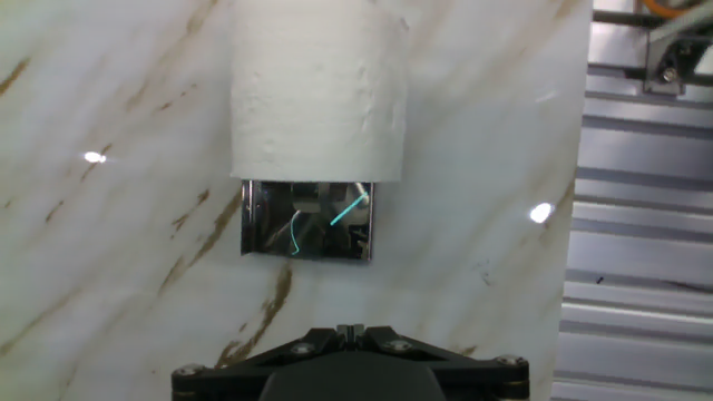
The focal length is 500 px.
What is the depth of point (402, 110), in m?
0.337
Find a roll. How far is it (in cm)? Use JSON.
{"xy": [318, 94], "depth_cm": 28.1}
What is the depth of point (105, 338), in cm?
40.4
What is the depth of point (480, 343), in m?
0.399
